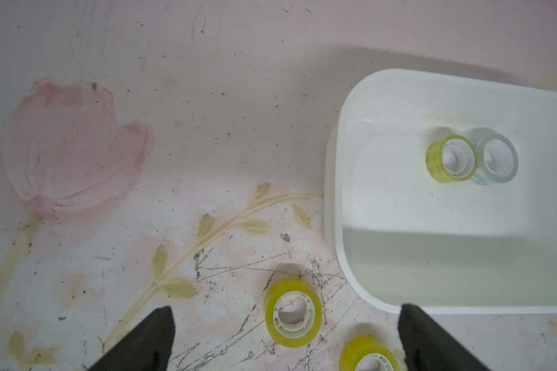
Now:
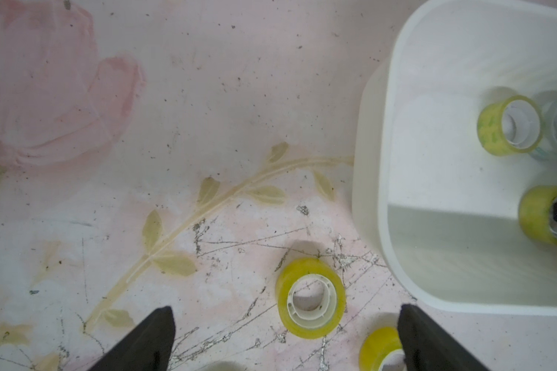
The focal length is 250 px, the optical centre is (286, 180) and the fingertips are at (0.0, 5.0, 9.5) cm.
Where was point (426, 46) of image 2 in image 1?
[373, 102]
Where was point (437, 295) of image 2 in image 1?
[387, 302]
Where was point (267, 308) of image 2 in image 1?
[258, 323]
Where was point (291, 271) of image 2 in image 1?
[276, 290]
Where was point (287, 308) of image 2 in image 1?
[274, 322]
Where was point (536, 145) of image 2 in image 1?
[473, 173]
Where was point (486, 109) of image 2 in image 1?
[431, 146]
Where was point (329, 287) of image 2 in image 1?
[309, 302]
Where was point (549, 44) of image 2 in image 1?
[466, 99]
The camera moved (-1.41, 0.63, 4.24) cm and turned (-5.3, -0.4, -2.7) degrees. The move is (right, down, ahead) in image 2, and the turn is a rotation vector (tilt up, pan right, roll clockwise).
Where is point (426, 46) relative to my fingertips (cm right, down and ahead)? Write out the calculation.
In image 1: (373, 102)
Lens distortion: small
Corrected for the turn = (373, 102) rotated by (5.3, 0.4, 2.7) degrees = (382, 80)
Parallax in x = 382 − 426 = -44 px
Pixels from centre = 382 − 286 = 96 px
Depth = (focal length × move right − pixels from centre × move ahead) ÷ parallax = (250 × (-1.41) − 96 × 4.24) ÷ (-44) = (-352.5 − 407.04) ÷ (-44) = -759.54 ÷ (-44) = 17.3 cm
Right of the camera ≈ 9.7 cm
Down from the camera ≈ -8.8 cm
From the fingertips = (right, down, depth) − fingertips = (9.7, -8.8, 17.3) − (0.0, 5.0, 9.5) = (9.7, -13.8, 7.8) cm
Would the fingertips close on that exact spot? no
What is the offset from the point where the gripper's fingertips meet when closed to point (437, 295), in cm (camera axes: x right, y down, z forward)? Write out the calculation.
In image 1: (387, 302)
Lens distortion: small
Corrected for the turn = (387, 302) rotated by (5.3, 0.4, 2.7) degrees = (380, 279)
Parallax in x = 380 − 437 = -57 px
Pixels from centre = 380 − 286 = 94 px
Depth = (focal length × move right − pixels from centre × move ahead) ÷ parallax = (250 × (-1.41) − 94 × 4.24) ÷ (-57) = (-352.5 − 398.56) ÷ (-57) = -751.06 ÷ (-57) = 13.2 cm
Right of the camera ≈ 8.0 cm
Down from the camera ≈ 5.7 cm
From the fingertips = (right, down, depth) − fingertips = (8.0, 5.7, 13.2) − (0.0, 5.0, 9.5) = (8.0, 0.7, 3.7) cm
Would the fingertips close on that exact spot? no
